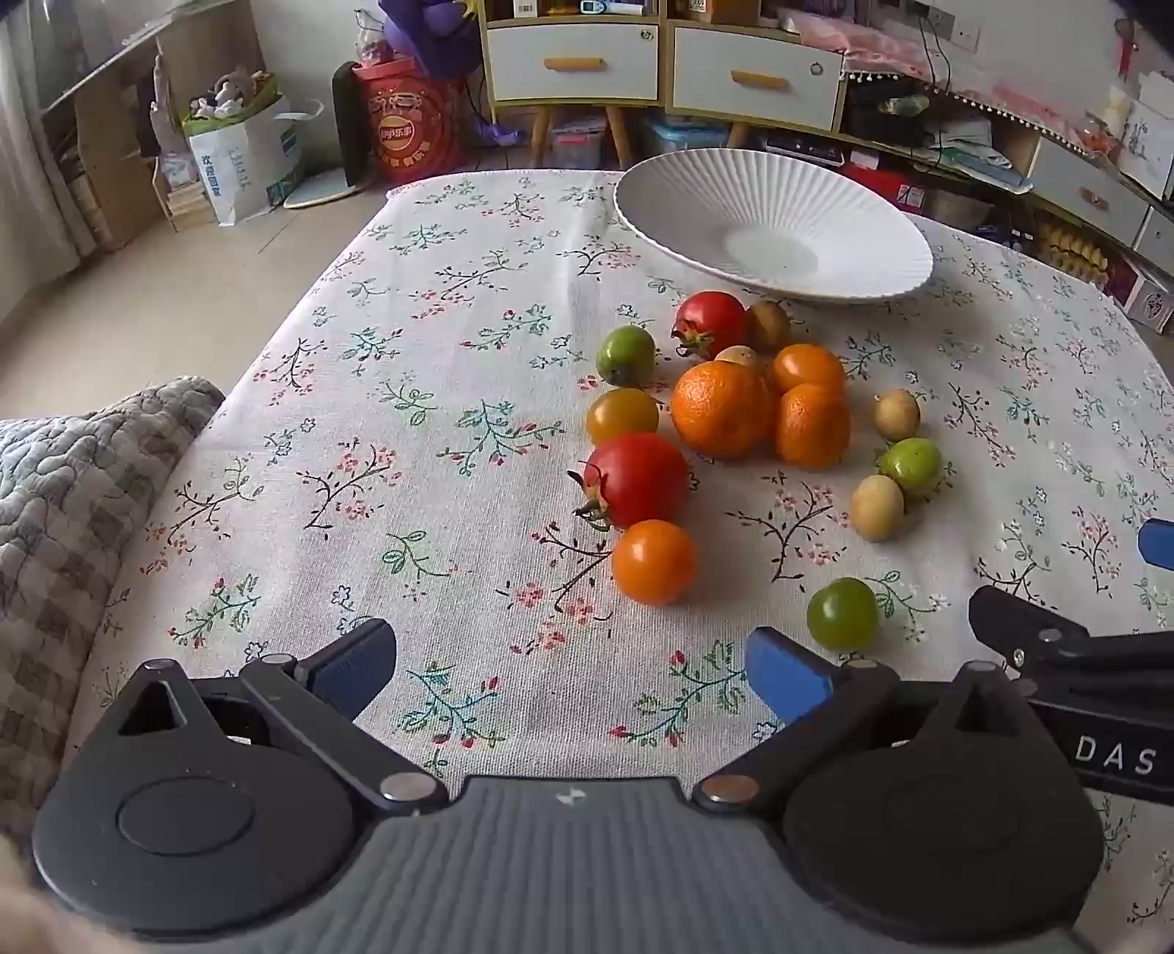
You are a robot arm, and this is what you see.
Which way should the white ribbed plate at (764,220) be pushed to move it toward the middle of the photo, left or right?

Left.

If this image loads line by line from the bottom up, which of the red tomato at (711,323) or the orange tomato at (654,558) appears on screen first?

The orange tomato.

